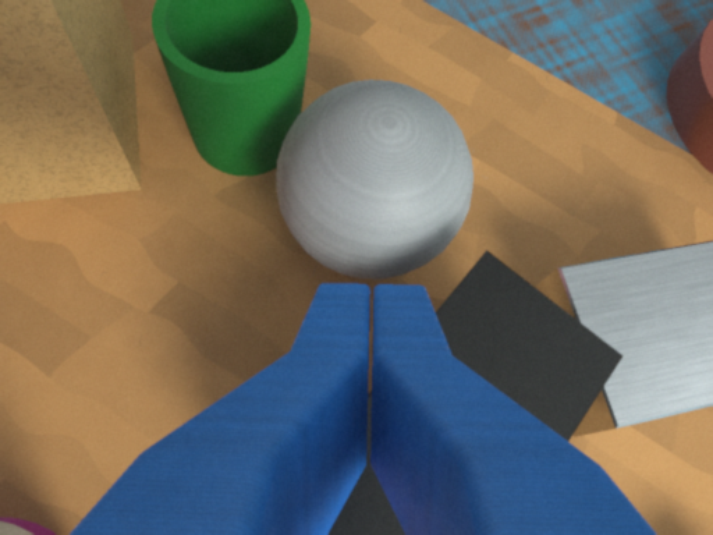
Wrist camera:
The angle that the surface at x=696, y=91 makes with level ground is 90 degrees.
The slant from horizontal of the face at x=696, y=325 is 0 degrees.
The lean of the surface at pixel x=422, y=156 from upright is 67 degrees.
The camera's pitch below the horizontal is 68 degrees.
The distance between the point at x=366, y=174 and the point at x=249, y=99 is 4.9cm.
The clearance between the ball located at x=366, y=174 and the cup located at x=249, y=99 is 0.6cm.
